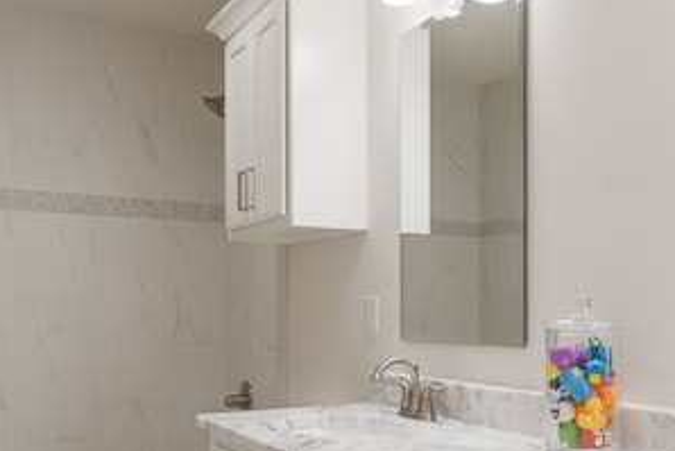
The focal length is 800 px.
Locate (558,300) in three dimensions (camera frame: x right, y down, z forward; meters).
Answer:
(0.50, 0.17, 1.75)

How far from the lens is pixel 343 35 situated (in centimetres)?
260

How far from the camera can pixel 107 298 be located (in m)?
3.86

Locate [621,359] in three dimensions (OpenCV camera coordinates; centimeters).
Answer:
(57, 27, 154)

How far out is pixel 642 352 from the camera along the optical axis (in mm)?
1496

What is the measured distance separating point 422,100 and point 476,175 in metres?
0.36

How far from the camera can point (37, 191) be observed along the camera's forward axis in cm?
378

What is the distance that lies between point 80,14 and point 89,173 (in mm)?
697

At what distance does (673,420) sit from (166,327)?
294 cm

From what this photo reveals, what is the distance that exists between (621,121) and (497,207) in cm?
45

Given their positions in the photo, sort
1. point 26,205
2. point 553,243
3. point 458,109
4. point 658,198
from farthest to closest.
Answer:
1. point 26,205
2. point 458,109
3. point 553,243
4. point 658,198

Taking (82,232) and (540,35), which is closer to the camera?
(540,35)

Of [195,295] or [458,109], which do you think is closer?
[458,109]

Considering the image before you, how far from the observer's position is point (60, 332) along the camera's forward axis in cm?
376

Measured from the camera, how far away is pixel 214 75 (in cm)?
414

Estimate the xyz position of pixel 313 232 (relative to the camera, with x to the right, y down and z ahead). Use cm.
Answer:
(-7, 3, 270)

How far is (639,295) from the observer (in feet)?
4.97

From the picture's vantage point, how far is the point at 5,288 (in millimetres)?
3690

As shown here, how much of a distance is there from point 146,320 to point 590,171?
2710 mm

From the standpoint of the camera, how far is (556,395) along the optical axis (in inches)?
57.4

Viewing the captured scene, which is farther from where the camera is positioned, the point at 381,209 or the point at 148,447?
the point at 148,447

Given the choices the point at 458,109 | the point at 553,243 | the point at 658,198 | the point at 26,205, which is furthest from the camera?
the point at 26,205

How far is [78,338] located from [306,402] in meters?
1.31
